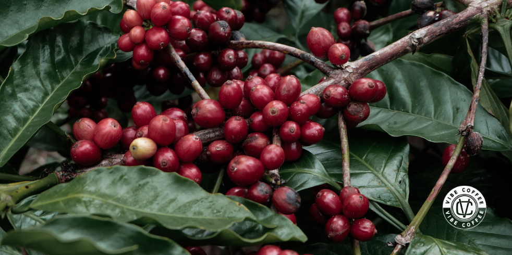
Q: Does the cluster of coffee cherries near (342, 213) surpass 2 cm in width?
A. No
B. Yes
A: B.
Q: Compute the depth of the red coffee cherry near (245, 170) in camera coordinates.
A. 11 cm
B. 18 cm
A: B.
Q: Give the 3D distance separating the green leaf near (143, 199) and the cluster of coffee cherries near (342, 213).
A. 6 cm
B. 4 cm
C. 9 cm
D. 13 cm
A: C.
